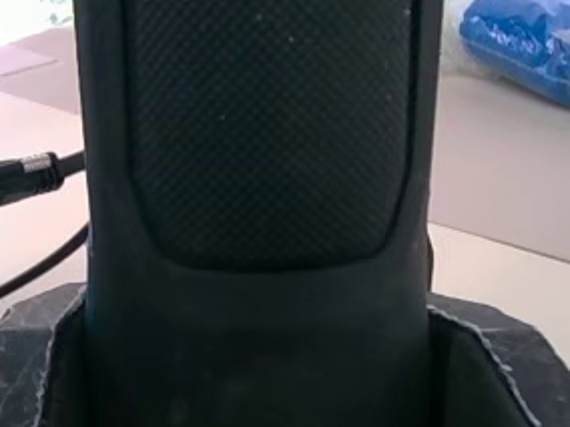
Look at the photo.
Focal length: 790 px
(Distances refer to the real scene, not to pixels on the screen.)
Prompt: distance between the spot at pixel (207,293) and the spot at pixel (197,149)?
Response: 0.013 meters.

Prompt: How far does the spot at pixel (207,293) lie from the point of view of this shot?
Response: 0.068 meters.

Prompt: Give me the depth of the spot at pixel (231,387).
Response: 0.070 meters.

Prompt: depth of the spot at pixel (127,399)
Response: 0.075 meters.

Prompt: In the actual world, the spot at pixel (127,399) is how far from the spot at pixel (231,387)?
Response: 0.011 meters.

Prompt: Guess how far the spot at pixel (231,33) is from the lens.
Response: 0.062 meters.

